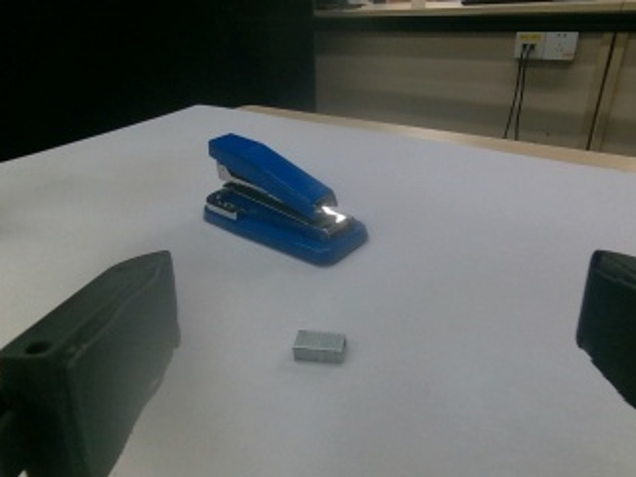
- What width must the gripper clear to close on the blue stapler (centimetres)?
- The blue stapler: about 5.7 cm.
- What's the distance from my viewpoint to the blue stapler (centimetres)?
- The blue stapler sits about 30.7 cm away.
